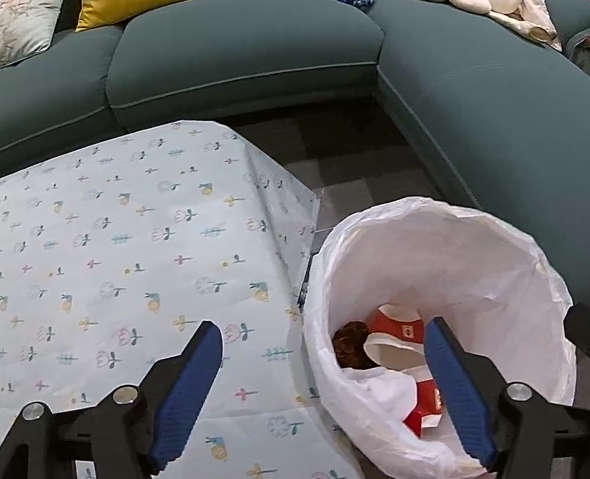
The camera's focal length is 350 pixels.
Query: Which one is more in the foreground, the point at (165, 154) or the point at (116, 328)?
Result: point at (116, 328)
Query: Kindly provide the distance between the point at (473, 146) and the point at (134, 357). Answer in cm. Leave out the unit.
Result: 58.9
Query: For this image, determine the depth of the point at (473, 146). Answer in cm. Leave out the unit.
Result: 54.1
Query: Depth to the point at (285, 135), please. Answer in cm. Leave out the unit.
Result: 107.6
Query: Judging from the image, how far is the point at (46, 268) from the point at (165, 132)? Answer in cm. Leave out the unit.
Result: 22.8
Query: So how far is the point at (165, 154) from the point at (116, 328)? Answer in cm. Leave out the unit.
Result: 21.8
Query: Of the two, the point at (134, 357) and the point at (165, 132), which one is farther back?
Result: point at (165, 132)
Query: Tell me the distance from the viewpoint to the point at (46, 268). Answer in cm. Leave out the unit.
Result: 30.3
